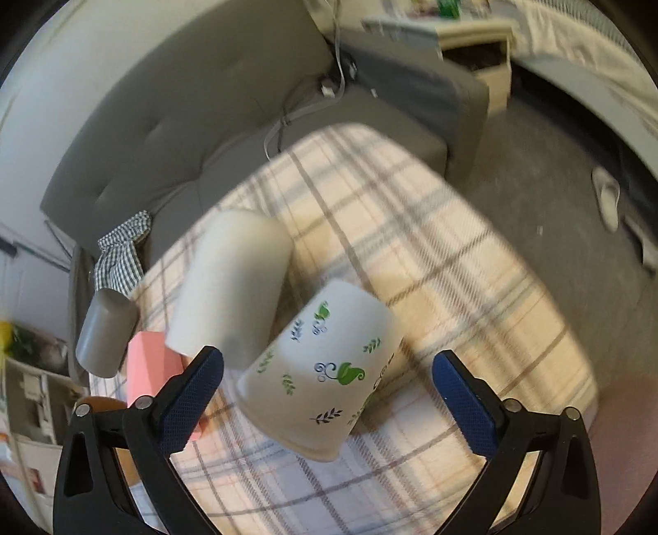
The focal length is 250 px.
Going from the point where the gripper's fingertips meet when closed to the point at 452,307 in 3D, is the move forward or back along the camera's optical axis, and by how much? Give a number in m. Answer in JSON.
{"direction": "forward", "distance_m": 0.019}

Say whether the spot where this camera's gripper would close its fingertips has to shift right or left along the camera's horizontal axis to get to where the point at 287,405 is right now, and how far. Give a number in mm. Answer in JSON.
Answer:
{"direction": "left", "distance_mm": 19}

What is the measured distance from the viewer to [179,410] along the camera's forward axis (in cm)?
6.5

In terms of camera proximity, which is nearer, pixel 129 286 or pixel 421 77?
pixel 421 77

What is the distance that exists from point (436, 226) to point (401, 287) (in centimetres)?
5.4

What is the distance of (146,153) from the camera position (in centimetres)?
56.8

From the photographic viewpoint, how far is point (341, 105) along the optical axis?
0.58 metres

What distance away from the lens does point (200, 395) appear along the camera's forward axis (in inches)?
3.23

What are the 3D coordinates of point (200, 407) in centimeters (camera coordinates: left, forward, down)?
(5.0, 8.0, 5.1)

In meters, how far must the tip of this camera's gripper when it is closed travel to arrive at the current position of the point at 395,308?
0.06

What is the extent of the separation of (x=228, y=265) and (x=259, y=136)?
661 mm

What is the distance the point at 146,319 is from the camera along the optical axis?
248 millimetres

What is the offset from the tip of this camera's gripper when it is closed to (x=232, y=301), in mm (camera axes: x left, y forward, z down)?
(56, 9, -22)

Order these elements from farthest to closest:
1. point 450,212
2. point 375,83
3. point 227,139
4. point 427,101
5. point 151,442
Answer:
point 227,139
point 375,83
point 427,101
point 450,212
point 151,442

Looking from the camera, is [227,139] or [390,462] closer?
[390,462]

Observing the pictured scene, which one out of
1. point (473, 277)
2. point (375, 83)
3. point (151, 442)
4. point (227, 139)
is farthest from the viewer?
point (227, 139)

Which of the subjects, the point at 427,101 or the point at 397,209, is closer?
the point at 397,209

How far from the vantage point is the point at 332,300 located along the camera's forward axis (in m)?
0.12

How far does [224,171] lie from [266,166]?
47.9 cm

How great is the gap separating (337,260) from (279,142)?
547mm

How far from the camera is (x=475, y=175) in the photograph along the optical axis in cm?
70.7

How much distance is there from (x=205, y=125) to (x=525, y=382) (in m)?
0.87

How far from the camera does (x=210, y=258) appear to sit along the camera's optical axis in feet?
0.47

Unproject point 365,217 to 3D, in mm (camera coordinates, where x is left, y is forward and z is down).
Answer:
(-29, 194, -46)

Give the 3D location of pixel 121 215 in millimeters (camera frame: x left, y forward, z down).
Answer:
(740, 658, -218)

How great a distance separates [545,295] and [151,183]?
95.4 cm

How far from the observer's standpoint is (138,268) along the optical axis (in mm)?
591
